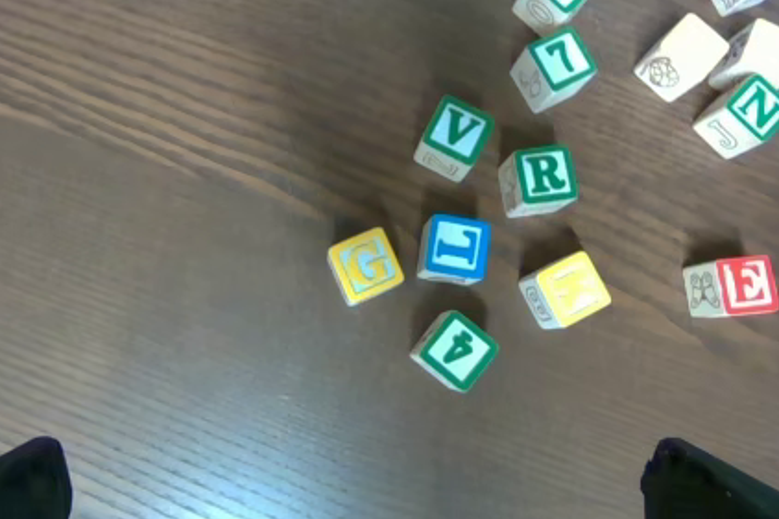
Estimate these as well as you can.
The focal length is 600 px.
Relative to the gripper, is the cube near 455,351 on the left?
No
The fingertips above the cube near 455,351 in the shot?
No
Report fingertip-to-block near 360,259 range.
20.7 centimeters
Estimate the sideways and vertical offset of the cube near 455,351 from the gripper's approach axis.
Right: 5.1 centimeters, down: 9.7 centimeters
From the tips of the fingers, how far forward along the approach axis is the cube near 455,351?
17.6 centimeters
